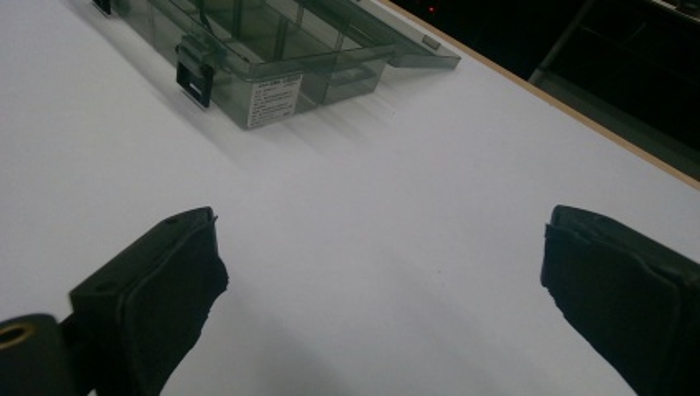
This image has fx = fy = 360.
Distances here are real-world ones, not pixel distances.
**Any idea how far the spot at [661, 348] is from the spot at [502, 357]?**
10.3 cm

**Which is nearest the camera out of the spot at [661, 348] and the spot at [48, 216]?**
the spot at [661, 348]

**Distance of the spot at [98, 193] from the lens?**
14.9 cm

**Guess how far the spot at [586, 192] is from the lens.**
28.2 cm

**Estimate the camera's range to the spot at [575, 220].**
8.2 cm

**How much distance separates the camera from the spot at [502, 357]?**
15.4 cm

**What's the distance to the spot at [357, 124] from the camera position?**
24.6 cm

